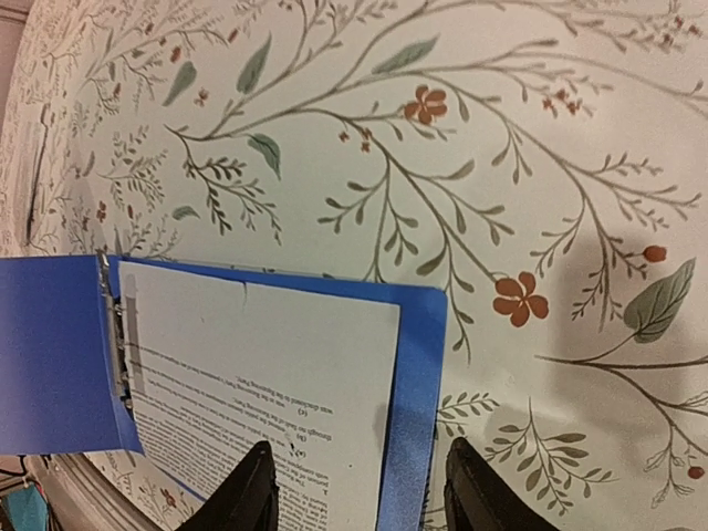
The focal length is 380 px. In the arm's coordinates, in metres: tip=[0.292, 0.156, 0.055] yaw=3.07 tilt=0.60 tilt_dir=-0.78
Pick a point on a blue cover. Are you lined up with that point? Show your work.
Blue cover: at (415, 376)
Going straight down, the gripper lands at: (417, 396)
Error right in the picture ≈ -0.001 m
Error up in the picture ≈ 0.008 m
Picture right, in the arm's axes = (cos(yaw), sin(yaw)) = (cos(3.07), sin(3.07)) = (-0.997, 0.072)
Picture up, in the arm's axes = (-sin(yaw), cos(yaw)) = (-0.072, -0.997)
Move = error right × picture right + error up × picture up = -0.001 × (-0.997, 0.072) + 0.008 × (-0.072, -0.997) = (0.000, -0.008) m
New position = tip + move = (0.292, 0.156) + (0.000, -0.008) = (0.292, 0.148) m
Length of the move = √(0.000² + (-0.008)²) = 0.008 m
Lined up (within 0.02 m)? 0.008 < 0.02, so yes
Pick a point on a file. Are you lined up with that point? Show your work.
File: at (254, 376)
Going straight down, the gripper lands at: (417, 396)
Error right in the picture ≈ -0.079 m
Error up in the picture ≈ -0.005 m, after correcting for the viewing angle (in raw pixels, the point is above the landing spot)
Picture right, in the arm's axes = (cos(yaw), sin(yaw)) = (cos(3.07), sin(3.07)) = (-0.997, 0.072)
Picture up, in the arm's axes = (-sin(yaw), cos(yaw)) = (-0.072, -0.997)
Move = error right × picture right + error up × picture up = -0.079 × (-0.997, 0.072) + (-0.005) × (-0.072, -0.997) = (0.079, -0.001) m
New position = tip + move = (0.292, 0.156) + (0.079, -0.001) = (0.371, 0.155) m
Length of the move = √(0.079² + (-0.001)²) = 0.079 m
Lined up (within 0.02 m)? 0.079 ≥ 0.02, so no
